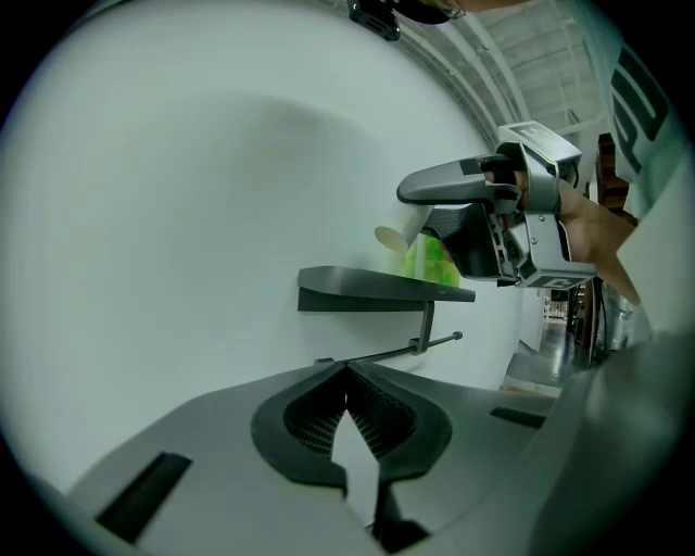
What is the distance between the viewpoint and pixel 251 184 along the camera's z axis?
0.159 metres

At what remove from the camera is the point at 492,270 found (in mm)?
145

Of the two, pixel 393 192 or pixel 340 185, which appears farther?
pixel 393 192

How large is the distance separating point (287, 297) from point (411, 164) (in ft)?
1.247

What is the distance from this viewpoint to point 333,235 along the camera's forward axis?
215 millimetres

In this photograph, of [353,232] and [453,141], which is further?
[453,141]

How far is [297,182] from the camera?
18.8 cm

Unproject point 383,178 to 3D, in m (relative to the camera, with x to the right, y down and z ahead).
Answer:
(0.066, -0.183, 0.268)

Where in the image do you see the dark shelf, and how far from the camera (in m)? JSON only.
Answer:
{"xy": [380, 288], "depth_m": 0.126}

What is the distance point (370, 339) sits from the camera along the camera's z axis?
0.801 feet

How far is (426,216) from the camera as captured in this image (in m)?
0.155

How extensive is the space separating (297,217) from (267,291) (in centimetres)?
9.5

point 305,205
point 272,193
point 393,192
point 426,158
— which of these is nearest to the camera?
point 272,193

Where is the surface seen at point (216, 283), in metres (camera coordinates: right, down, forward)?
(-0.135, 0.005, 0.143)

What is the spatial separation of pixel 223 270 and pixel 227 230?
0.043 metres

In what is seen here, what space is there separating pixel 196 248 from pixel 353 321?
0.212 metres

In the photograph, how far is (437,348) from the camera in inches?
13.56

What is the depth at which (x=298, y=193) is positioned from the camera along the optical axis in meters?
0.189
